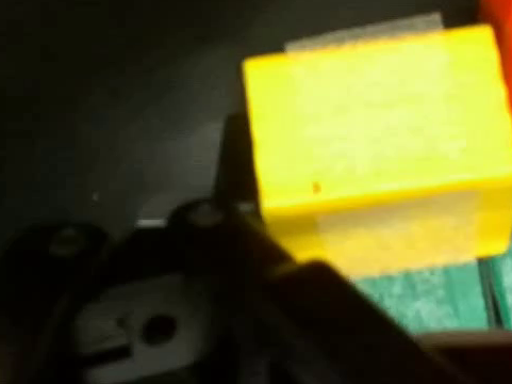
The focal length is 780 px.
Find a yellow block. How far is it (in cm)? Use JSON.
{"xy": [385, 157], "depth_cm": 12.6}
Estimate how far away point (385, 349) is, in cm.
8.4
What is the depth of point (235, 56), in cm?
17.1
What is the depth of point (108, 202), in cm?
16.4
